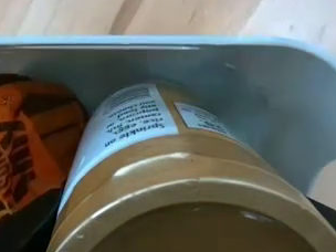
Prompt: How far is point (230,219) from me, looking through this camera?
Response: It's 6.2 cm away.

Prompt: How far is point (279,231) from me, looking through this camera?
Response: It's 6.3 cm away.

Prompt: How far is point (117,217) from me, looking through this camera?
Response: It's 5.9 cm away.

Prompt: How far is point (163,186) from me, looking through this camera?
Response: It's 5.9 cm away.

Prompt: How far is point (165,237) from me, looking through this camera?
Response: It's 6.2 cm away.

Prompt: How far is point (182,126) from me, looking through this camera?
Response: It's 8.6 cm away.

